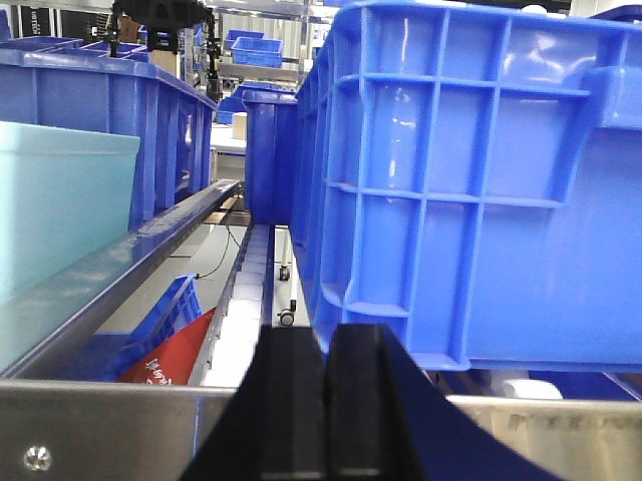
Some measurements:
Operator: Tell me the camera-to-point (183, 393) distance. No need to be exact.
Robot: 20 centimetres
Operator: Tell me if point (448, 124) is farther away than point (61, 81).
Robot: no
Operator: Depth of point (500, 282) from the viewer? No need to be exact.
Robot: 24 centimetres
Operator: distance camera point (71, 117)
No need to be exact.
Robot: 47 centimetres
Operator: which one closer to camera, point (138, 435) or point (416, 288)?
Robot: point (138, 435)
